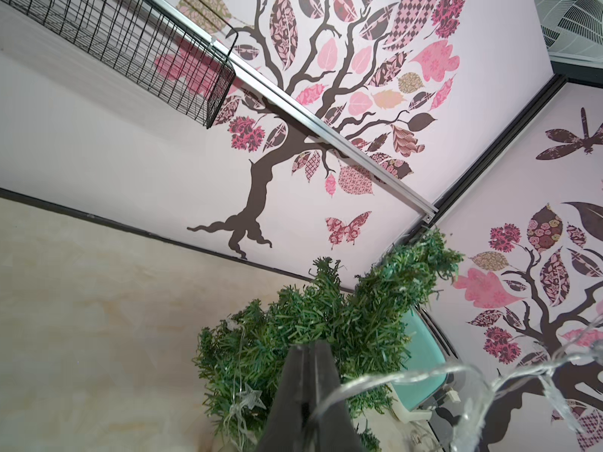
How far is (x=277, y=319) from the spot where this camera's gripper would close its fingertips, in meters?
0.16

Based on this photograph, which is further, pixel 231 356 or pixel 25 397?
pixel 25 397

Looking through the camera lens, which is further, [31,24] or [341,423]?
[31,24]

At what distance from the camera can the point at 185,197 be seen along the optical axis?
2.042 ft

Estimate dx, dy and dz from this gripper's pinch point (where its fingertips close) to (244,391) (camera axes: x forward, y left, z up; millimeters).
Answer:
(151, 56, -101)

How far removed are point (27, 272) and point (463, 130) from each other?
1.07 metres

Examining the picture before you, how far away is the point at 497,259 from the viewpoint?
2.527ft

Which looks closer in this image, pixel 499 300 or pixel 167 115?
pixel 167 115

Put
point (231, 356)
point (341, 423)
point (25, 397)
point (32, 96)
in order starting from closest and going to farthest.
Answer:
point (341, 423) → point (231, 356) → point (25, 397) → point (32, 96)

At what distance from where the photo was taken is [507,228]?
76.9cm

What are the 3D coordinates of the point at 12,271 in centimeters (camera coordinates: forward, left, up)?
(39.2, 43.8, -6.5)

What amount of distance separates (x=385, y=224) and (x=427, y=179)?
0.678 ft

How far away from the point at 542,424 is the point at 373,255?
0.61 metres

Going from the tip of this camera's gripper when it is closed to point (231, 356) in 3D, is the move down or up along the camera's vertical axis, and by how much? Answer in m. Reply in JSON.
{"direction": "down", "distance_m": 0.079}

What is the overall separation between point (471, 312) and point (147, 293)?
0.88 meters

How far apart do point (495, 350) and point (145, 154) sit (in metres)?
1.01

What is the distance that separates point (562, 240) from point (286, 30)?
2.774ft

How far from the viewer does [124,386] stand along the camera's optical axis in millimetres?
374

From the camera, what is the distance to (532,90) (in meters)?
0.76

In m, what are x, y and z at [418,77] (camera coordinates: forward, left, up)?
(0.631, -0.299, 0.356)

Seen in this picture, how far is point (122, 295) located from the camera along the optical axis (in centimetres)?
46.5

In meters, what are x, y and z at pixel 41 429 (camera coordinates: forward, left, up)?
(0.301, 0.297, -0.217)

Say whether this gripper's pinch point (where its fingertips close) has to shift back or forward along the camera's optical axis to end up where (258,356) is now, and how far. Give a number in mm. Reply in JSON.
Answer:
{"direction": "forward", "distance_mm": 147}

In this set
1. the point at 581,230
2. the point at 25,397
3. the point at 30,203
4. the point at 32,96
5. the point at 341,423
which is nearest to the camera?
the point at 341,423

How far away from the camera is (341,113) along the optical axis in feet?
2.06

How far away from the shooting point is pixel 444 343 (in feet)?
2.24

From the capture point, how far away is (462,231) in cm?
87.0
